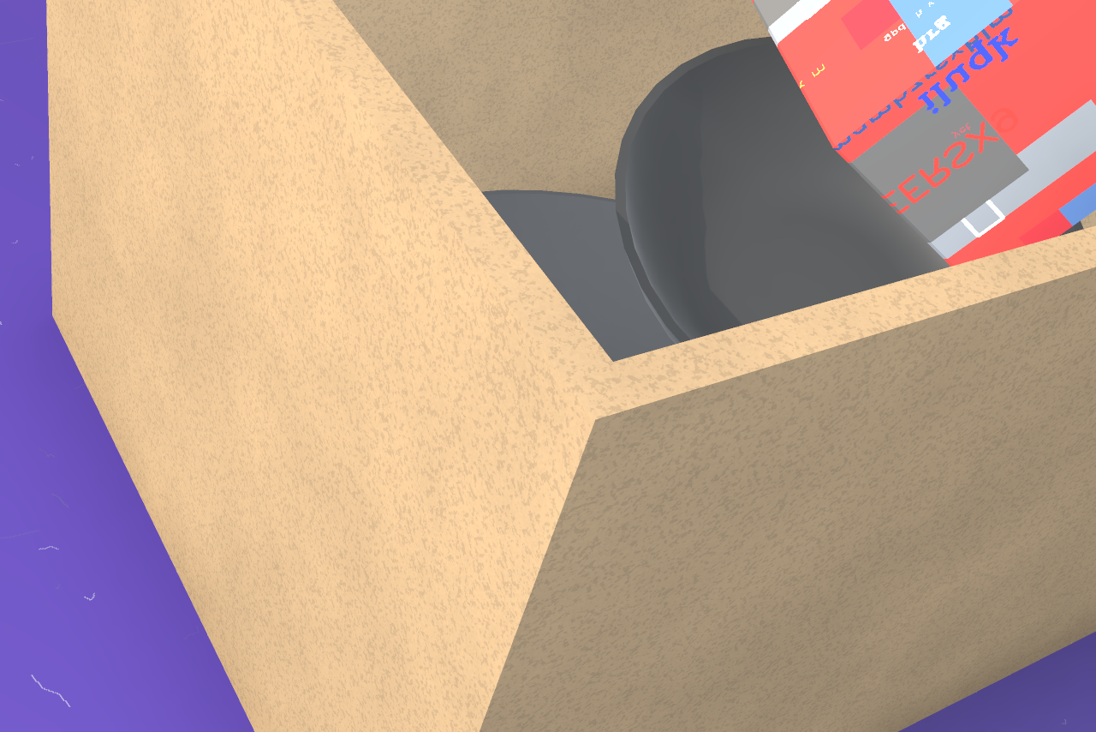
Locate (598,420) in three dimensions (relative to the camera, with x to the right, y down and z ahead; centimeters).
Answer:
(0.8, 0.8, 21.4)

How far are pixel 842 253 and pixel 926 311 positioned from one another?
19.9 cm

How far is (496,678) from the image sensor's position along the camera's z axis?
0.263 metres

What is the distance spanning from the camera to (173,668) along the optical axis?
1.361 ft

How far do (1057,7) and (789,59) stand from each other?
0.065 m

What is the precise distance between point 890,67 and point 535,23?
0.214 meters

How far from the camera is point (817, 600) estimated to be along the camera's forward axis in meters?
0.325

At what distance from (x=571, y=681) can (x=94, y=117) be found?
0.723 ft

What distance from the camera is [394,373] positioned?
27.0 cm

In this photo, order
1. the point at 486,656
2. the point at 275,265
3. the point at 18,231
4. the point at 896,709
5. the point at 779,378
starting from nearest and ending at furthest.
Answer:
1. the point at 779,378
2. the point at 486,656
3. the point at 275,265
4. the point at 896,709
5. the point at 18,231

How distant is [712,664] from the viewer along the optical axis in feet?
1.045

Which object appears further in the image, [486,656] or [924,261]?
[924,261]

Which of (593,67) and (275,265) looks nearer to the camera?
(275,265)

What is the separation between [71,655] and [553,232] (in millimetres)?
217

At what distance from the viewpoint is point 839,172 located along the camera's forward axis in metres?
0.456

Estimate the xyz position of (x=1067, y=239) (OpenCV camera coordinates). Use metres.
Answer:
(0.101, -0.025, 0.277)

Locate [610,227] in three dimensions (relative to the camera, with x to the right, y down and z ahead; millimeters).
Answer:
(23, -50, 517)

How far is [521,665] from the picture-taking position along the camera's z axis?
0.263 meters

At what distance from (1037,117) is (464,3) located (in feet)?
0.733

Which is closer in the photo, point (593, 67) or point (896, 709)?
point (896, 709)

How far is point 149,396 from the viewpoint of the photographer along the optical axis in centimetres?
41.8

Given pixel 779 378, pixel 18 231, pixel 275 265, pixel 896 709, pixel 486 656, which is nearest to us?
pixel 779 378

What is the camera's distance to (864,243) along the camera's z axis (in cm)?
45.0
